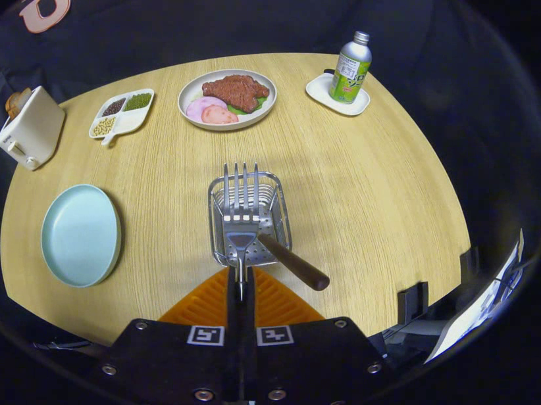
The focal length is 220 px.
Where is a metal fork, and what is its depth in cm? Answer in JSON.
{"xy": [240, 218], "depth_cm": 15.7}
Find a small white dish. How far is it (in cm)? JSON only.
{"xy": [191, 93], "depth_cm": 43.2}
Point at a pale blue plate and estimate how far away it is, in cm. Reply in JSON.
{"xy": [79, 233], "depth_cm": 30.0}
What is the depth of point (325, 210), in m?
0.29
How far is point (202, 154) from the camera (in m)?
0.36
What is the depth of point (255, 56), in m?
0.51
